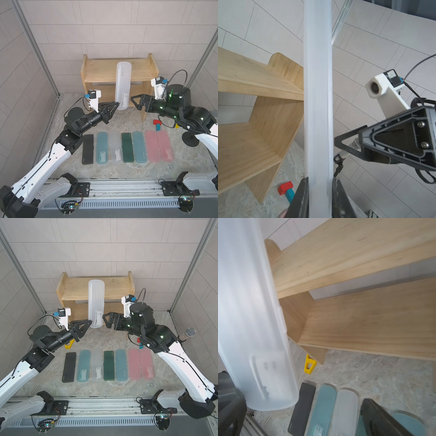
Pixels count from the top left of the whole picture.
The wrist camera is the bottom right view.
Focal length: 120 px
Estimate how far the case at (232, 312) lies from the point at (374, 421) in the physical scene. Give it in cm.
roughly 13.3 cm

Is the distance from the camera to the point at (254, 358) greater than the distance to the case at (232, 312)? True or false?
true

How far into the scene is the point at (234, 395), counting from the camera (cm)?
roughly 13.1 cm

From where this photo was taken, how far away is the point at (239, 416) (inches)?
roughly 2.7 in

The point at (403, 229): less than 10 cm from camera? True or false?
false

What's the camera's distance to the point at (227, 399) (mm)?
roughly 131 mm

